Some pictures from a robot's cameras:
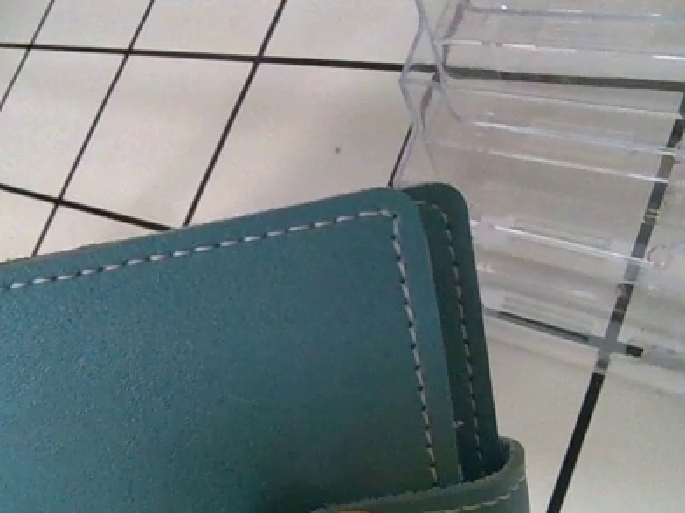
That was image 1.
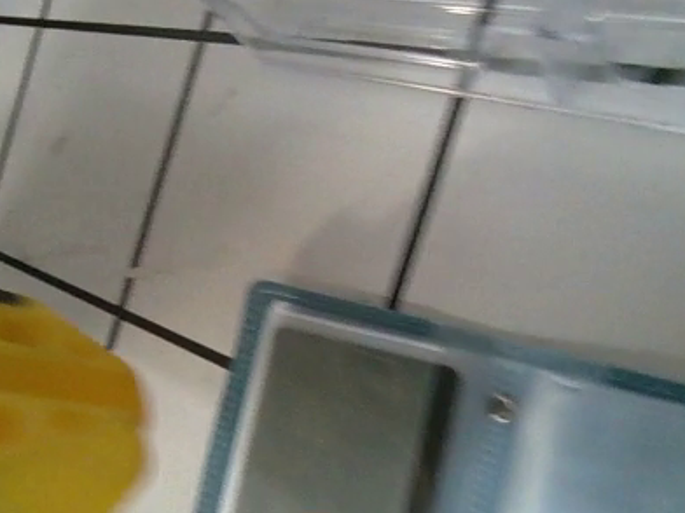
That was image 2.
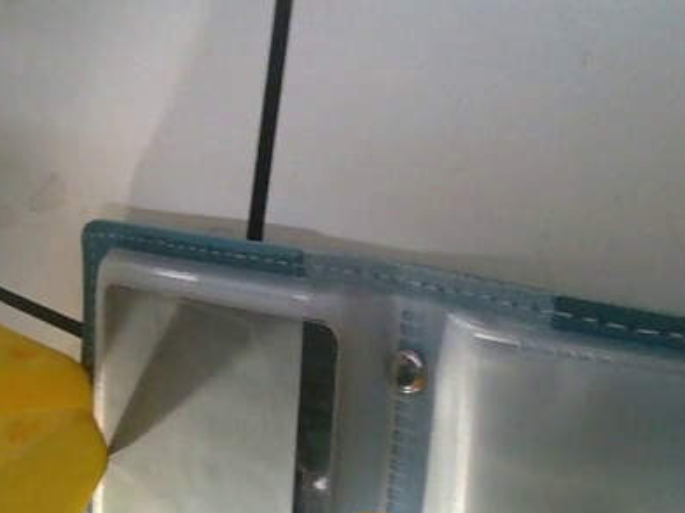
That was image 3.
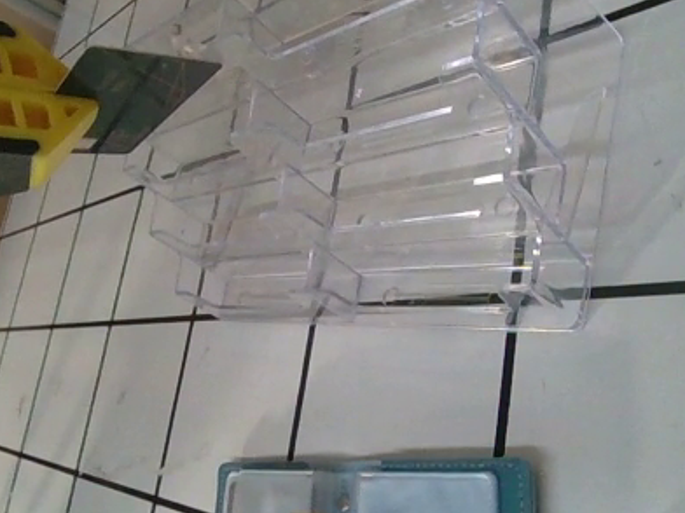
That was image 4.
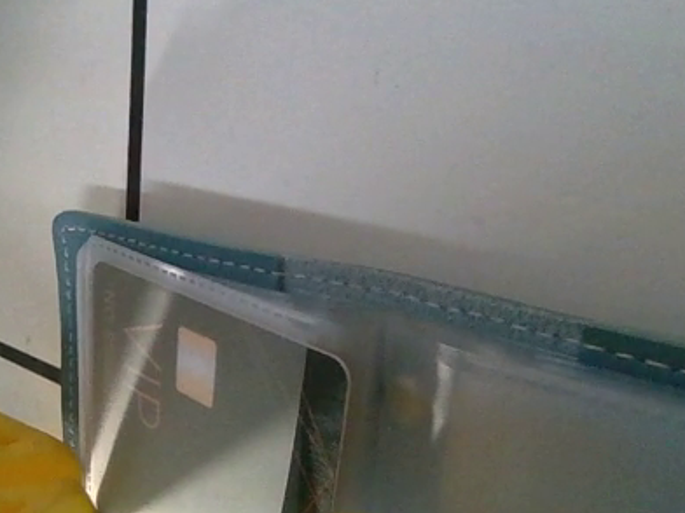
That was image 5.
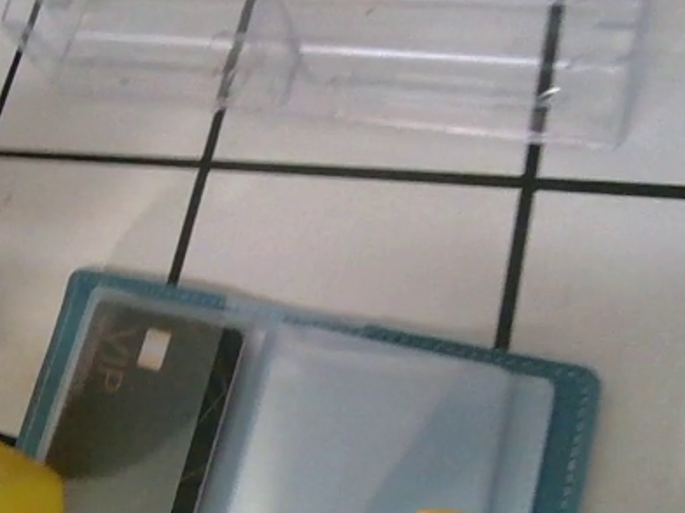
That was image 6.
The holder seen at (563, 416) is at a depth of 16.3 centimeters.
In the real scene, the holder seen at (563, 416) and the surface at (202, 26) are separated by 17.3 centimeters, point to point.
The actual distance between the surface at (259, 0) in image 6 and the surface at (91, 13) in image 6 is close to 7.2 centimeters.
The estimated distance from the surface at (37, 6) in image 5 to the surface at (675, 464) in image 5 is 14.0 centimeters.
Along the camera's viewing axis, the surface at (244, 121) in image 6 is 22.4 centimeters out.
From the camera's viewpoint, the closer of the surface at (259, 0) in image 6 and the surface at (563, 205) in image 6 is the surface at (563, 205) in image 6.
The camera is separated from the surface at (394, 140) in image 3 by 10.9 centimeters.
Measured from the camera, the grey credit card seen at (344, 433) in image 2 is 17.3 centimeters away.
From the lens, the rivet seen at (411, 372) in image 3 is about 10.3 centimeters away.
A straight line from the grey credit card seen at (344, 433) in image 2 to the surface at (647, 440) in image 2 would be 6.8 centimeters long.
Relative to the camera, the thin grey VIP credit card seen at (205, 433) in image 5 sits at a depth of 11.1 centimeters.
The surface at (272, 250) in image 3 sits 12.0 centimeters from the camera.
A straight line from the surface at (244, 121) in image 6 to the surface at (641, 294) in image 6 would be 12.7 centimeters long.
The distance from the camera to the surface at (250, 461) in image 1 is 8.6 centimeters.
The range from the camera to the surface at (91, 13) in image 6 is 26.2 centimeters.
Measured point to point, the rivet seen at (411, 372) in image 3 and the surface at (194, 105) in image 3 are 6.7 centimeters apart.
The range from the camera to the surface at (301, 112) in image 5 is 10.6 centimeters.
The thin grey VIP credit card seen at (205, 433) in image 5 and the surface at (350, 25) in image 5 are 6.7 centimeters apart.
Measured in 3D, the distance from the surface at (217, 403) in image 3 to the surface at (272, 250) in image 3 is 2.9 centimeters.
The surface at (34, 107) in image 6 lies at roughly 25.5 centimeters from the camera.
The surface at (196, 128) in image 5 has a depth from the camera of 11.8 centimeters.
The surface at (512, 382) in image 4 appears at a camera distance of 23.2 centimeters.
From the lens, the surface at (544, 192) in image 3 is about 9.7 centimeters away.
